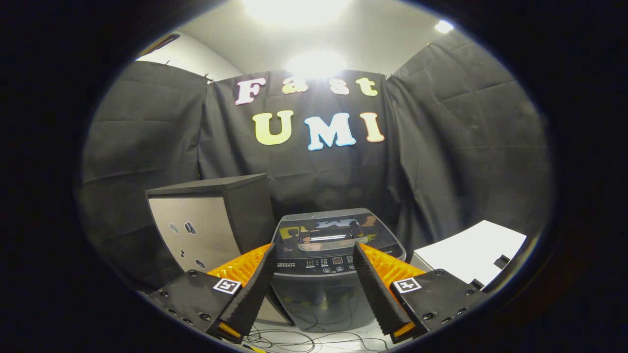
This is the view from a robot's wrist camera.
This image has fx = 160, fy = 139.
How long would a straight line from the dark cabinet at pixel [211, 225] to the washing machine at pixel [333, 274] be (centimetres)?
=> Somewhere around 31.2 cm.
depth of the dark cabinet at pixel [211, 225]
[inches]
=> About 12.1 in from the camera.
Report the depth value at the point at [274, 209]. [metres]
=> 1.119 m or so.
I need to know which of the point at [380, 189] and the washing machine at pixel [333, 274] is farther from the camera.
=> The point at [380, 189] is farther.
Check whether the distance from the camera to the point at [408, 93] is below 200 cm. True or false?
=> true
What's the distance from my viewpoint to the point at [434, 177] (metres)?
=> The depth is 0.847 m.
